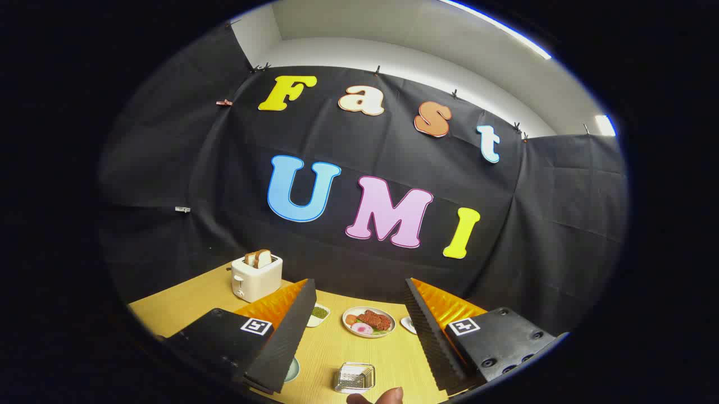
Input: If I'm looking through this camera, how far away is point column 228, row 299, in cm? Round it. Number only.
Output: 46
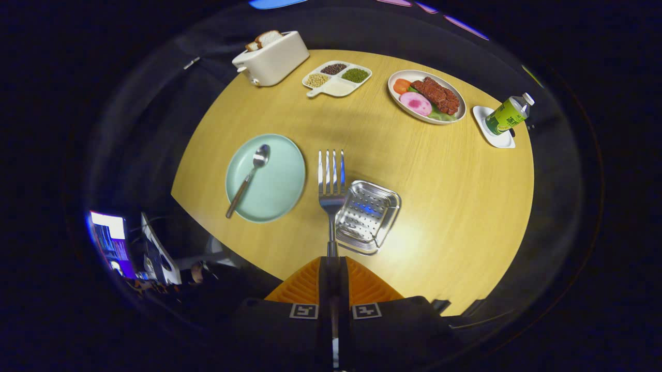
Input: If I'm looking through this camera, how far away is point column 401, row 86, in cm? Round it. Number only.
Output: 32
